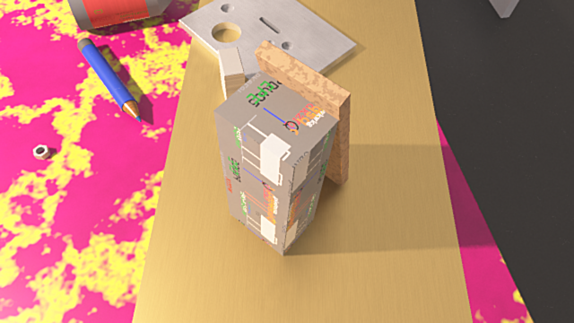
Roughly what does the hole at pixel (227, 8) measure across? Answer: 1.7 cm.
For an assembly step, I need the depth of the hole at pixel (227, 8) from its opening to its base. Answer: 0.7 cm.
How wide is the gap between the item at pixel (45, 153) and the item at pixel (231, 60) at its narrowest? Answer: 18.6 cm.
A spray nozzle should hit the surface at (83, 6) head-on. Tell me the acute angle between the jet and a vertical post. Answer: 66 deg.
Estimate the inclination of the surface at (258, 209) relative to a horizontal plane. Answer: 90 deg.
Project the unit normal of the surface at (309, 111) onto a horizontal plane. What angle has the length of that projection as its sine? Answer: 0 deg.
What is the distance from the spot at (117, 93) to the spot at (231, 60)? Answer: 13.0 cm.
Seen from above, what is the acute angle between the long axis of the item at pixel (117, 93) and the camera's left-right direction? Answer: 53 deg.
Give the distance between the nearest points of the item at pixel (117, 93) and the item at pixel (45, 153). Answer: 8.1 cm.
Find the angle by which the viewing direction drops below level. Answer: 59 deg.
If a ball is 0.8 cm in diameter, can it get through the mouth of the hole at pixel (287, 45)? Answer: Yes.
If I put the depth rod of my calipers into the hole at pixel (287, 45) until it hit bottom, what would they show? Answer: 0.7 cm.
